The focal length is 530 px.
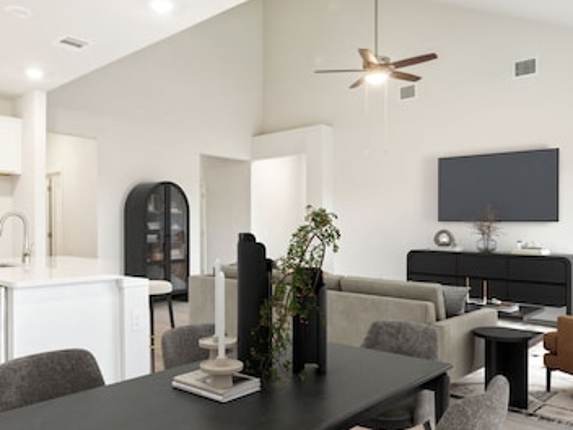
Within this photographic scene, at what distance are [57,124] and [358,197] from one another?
14.5ft

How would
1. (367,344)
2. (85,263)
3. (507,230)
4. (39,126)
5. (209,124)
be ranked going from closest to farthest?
(367,344) → (85,263) → (39,126) → (507,230) → (209,124)

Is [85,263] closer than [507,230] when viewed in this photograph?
Yes

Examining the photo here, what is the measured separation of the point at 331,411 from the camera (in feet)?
4.71

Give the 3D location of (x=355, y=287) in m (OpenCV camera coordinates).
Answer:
(0.53, 0.56, 4.11)

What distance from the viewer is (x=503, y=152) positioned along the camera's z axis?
6904 millimetres

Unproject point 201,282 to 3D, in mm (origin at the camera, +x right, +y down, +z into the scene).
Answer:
(-832, 655, 5096)

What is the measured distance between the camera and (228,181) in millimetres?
9419

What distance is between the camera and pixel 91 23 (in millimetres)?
3984

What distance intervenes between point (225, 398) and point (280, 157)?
7555 mm

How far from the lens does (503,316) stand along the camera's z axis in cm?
631

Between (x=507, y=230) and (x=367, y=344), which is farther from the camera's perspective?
(x=507, y=230)

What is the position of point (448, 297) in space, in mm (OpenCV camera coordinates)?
(1161, 593, 3851)

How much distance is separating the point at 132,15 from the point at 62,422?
3.25 meters

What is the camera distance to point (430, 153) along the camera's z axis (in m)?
7.56

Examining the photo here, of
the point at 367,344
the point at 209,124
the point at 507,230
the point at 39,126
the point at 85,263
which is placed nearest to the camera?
the point at 367,344

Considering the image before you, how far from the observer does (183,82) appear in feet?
26.6

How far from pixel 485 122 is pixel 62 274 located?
5.72 metres

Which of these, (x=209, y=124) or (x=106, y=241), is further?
(x=209, y=124)

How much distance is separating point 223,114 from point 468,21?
3.90 metres

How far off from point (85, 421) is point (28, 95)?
17.5 ft

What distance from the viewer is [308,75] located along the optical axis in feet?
29.3

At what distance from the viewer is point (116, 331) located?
3.42 m
